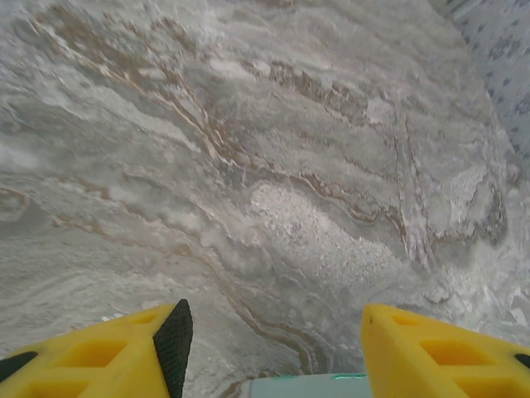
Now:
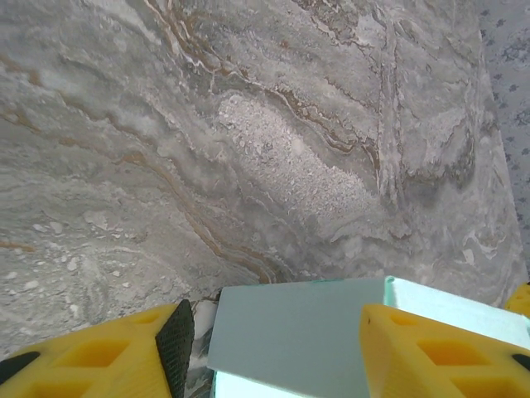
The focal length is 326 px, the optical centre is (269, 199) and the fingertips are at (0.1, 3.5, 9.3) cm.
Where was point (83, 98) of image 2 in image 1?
[140, 204]
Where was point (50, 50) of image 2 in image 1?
[117, 170]
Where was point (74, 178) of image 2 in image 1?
[134, 273]
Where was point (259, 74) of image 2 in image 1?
[284, 163]
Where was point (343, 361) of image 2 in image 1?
out of view
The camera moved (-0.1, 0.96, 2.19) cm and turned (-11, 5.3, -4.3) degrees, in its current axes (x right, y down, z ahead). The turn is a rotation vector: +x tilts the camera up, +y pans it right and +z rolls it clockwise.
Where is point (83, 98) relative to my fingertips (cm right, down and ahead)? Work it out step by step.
Same point in image 1: (140, 204)
Lens distortion: small
Without the rotation = (140, 204) rotated by (11, -5.3, 4.3) degrees = (103, 128)
Parallax in y = 128 - 98 = 30 px
Pixels from centre = 128 - 199 = -71 px
Depth = (focal length × move down - pixels from centre × move ahead) / parallax = (326 × 0.96 - (-71) × 2.19) / 30 = (312.96 - (-155.49)) / 30 = 468.45 / 30 = 15.6 cm
Right of the camera = (x - centre x) × depth / focal length = (83 - 269) × 15.6 / 326 = -8.9 cm
Down from the camera = (y - centre y) × depth / focal length = (98 - 199) × 15.6 / 326 = -4.8 cm
From the fingertips = (right, down, depth) - fingertips = (-8.9, -4.8, 15.6) - (0.1, 3.5, 9.3) = (-9.0, -8.3, 6.3) cm
Would the fingertips close on that exact spot? no
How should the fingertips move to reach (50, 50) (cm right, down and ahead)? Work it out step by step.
Same point in image 1: (117, 170)
Lens distortion: small
Without the rotation = (117, 170) rotated by (11, -5.3, 4.3) degrees = (76, 88)
Parallax in y = 88 - 50 = 38 px
Pixels from centre = 88 - 199 = -111 px
Depth = (focal length × move down - pixels from centre × move ahead) / parallax = (326 × 0.96 - (-111) × 2.19) / 38 = (312.96 - (-243.09)) / 38 = 556.05 / 38 = 14.6 cm
Right of the camera = (x - centre x) × depth / focal length = (50 - 269) × 14.6 / 326 = -9.8 cm
Down from the camera = (y - centre y) × depth / focal length = (50 - 199) × 14.6 / 326 = -6.7 cm
From the fingertips = (right, down, depth) - fingertips = (-9.8, -6.7, 14.6) - (0.1, 3.5, 9.3) = (-9.9, -10.2, 5.3) cm
Would the fingertips close on that exact spot? no
